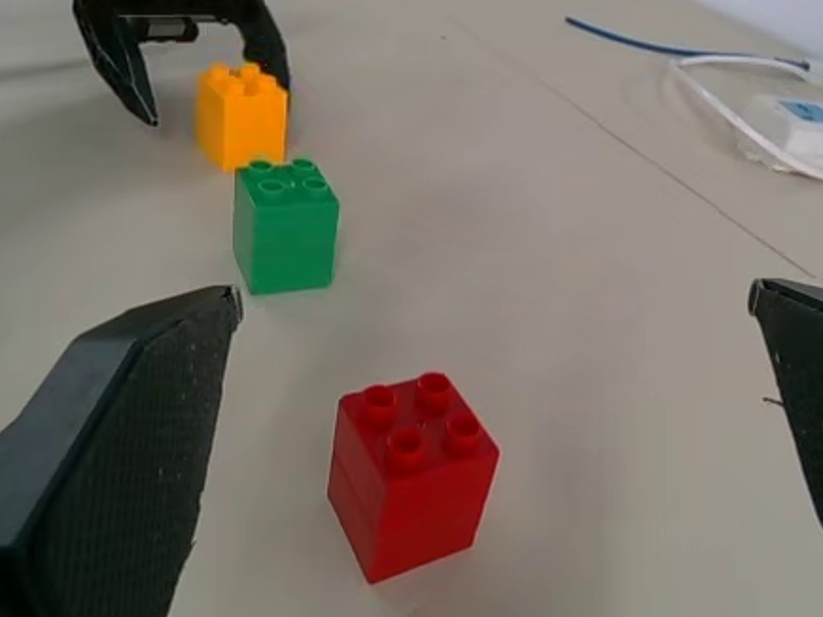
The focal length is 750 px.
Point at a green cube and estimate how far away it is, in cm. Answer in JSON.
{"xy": [284, 205], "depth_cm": 26.6}
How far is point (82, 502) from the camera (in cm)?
6.0
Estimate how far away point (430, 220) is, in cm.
35.1
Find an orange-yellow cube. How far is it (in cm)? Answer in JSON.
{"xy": [239, 105], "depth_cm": 33.1}
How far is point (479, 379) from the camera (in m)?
0.263
